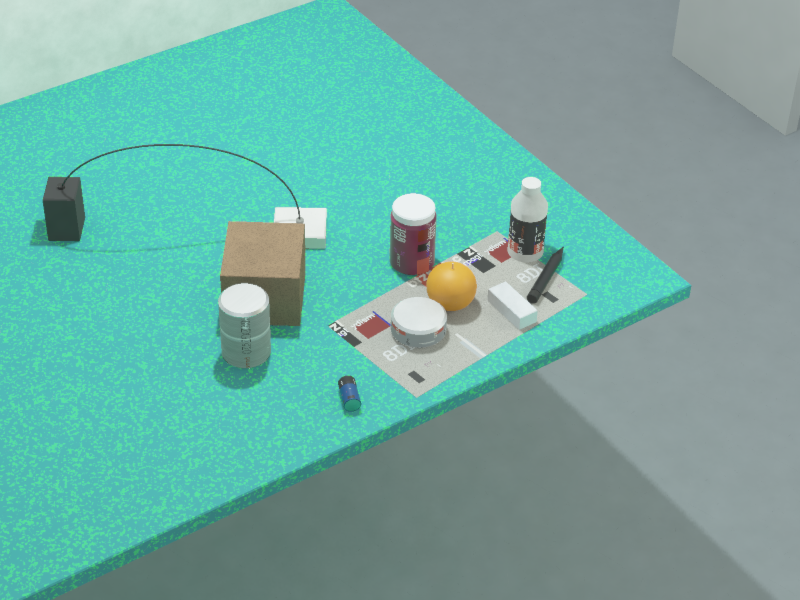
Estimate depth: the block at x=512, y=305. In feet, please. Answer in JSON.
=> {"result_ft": 8.6}
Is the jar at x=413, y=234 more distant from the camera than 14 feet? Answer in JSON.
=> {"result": false}
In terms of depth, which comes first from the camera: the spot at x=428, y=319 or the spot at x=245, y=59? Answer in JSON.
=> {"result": "spot at x=428, y=319"}
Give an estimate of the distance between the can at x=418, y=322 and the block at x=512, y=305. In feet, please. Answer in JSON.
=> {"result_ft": 0.5}
